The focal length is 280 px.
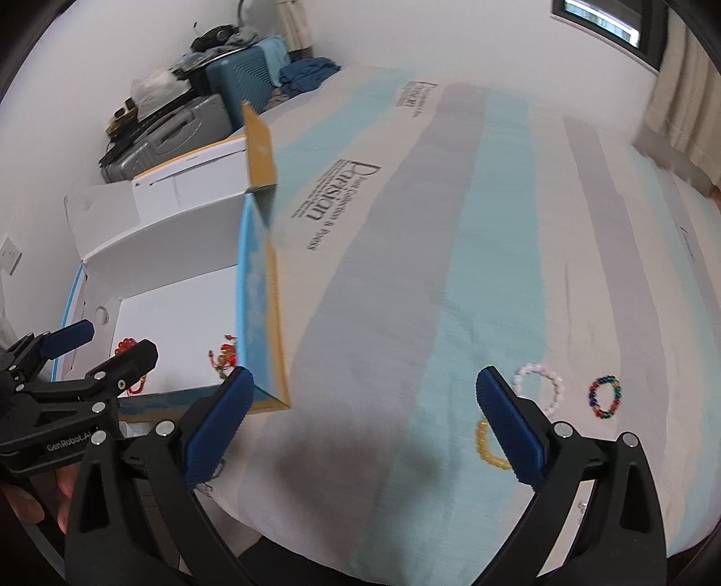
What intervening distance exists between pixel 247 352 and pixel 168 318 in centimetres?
25.6

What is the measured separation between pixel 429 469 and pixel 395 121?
77.7cm

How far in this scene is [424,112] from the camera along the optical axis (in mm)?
692

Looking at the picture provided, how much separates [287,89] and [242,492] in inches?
47.46

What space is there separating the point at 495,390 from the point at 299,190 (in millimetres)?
497

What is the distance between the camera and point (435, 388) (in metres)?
0.287

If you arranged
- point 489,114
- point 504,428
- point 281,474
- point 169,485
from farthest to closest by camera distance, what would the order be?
1. point 489,114
2. point 281,474
3. point 504,428
4. point 169,485

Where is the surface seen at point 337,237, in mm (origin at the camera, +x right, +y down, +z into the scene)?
(-46, -85, 415)

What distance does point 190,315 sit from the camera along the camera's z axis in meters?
0.345

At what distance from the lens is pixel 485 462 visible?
9.40 inches

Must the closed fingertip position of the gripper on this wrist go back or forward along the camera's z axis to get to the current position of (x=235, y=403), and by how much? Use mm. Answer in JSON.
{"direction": "back", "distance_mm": 40}

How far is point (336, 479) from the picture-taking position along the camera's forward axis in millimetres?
239

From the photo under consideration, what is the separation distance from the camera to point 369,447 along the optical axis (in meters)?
0.257

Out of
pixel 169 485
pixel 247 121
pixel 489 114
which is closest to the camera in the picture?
pixel 169 485

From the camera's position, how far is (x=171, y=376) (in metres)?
0.294

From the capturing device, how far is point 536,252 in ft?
1.285

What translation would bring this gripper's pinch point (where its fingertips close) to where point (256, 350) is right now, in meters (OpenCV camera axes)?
(-0.096, 0.011, 0.091)

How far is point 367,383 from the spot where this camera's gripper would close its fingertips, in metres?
0.176

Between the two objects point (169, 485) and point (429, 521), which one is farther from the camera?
point (429, 521)

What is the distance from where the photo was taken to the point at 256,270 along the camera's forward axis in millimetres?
276

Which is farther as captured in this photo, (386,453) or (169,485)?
(386,453)

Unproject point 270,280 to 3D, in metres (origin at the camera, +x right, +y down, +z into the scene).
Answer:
(-0.122, -0.017, 0.332)

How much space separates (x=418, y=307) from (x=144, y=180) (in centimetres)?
61.7

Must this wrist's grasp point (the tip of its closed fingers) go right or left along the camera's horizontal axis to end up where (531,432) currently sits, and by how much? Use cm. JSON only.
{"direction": "right", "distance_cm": 4.8}

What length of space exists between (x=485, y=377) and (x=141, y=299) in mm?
512

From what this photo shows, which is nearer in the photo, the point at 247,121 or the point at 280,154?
the point at 247,121

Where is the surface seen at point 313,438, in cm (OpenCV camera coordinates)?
(-5.8, 15.3, 26.3)
